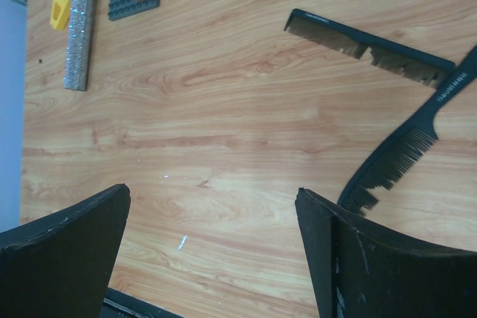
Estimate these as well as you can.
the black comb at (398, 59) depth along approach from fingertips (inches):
7
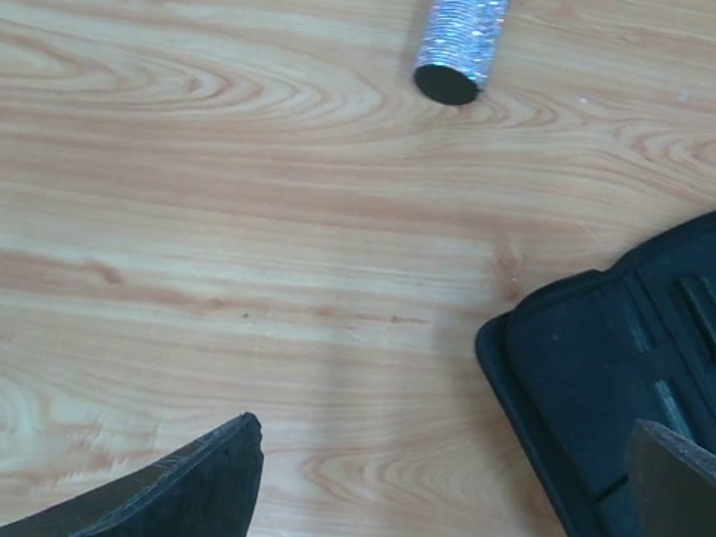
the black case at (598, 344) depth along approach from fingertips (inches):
5
